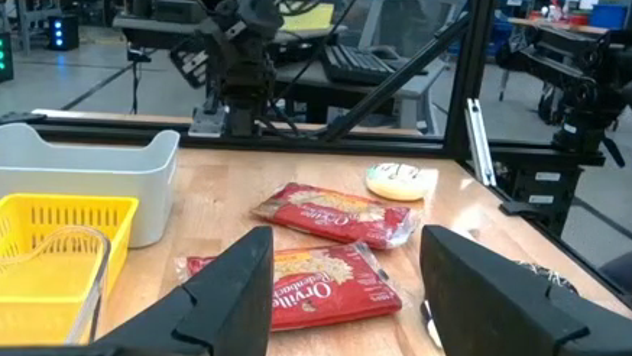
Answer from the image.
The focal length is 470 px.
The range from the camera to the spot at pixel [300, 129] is 0.83 metres.
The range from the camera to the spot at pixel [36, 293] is 0.37 metres.
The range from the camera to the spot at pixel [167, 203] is 0.45 metres.
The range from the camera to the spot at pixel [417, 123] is 1.00 metres.
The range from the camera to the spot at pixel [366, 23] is 1.68 metres.
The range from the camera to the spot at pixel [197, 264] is 0.42 metres.
